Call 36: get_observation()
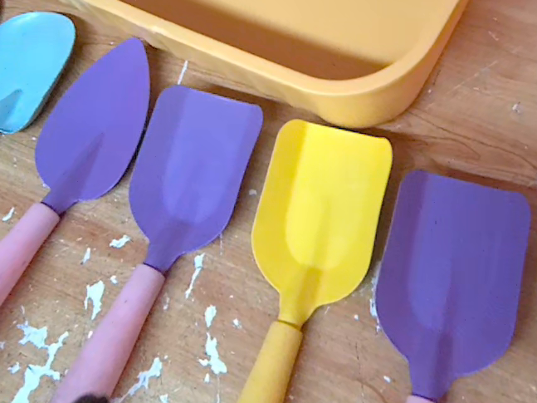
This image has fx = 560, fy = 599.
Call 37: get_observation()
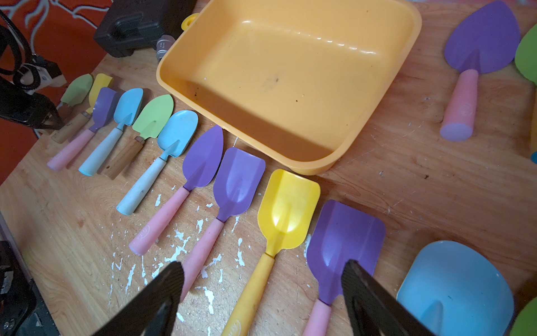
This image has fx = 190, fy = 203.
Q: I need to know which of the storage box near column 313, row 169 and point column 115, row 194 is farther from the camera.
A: My answer is point column 115, row 194.
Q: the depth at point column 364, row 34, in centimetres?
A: I'd say 29.9 centimeters.
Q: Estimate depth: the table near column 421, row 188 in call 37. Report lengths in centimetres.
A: Close to 22.3 centimeters.
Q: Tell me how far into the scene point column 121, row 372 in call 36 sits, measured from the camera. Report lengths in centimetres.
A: Close to 31.5 centimeters.
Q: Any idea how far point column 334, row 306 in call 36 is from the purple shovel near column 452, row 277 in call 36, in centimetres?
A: They're about 6.3 centimeters apart.
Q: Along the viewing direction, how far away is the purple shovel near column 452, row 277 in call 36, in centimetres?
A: The depth is 28.2 centimeters.
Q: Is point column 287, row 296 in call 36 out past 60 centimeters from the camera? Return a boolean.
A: False
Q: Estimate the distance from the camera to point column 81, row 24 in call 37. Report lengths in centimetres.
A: Looks like 54.3 centimeters.
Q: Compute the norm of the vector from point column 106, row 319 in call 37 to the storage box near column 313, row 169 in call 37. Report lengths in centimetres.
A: Roughly 36.3 centimeters in a straight line.
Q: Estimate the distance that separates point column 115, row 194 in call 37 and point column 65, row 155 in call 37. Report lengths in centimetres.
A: That's roughly 17.4 centimeters.
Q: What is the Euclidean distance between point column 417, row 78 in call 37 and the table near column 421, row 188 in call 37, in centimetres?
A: approx 15.5 centimeters
